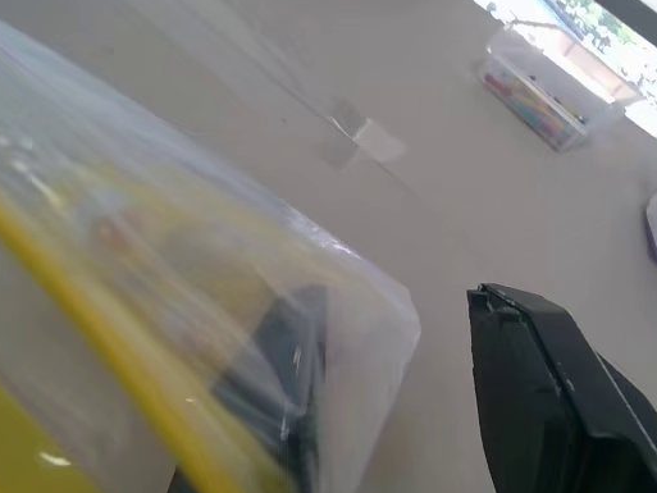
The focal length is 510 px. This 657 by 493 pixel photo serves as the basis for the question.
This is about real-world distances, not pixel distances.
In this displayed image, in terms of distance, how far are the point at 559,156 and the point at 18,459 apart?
0.356 metres

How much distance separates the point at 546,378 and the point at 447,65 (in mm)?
355

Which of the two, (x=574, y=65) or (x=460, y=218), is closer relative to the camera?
(x=460, y=218)

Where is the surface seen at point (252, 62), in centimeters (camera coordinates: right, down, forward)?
(-3.7, -9.0, 25.0)

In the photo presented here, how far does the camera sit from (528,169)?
0.312m

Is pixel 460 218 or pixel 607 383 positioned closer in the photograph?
pixel 607 383

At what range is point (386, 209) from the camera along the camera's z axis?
8.37 inches

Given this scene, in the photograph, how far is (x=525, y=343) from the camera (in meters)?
0.071

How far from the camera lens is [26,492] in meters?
0.087

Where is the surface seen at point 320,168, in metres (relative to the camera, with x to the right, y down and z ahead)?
(-0.003, -0.033, 0.213)

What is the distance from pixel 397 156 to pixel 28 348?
185 millimetres

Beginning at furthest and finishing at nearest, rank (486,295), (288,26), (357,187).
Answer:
(288,26) → (357,187) → (486,295)

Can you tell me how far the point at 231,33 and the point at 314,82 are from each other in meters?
0.048

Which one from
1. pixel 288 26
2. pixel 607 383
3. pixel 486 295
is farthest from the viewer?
pixel 288 26

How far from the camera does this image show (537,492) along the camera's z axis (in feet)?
0.211

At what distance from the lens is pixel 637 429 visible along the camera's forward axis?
2.33 inches

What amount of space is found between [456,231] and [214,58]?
5.37 inches

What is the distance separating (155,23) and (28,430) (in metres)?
0.197

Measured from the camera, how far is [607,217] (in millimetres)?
317

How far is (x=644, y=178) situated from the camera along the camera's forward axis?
1.311ft

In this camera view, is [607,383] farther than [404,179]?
No

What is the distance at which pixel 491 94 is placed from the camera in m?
0.379

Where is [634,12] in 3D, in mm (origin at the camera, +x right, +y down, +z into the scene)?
(435, -334, 698)
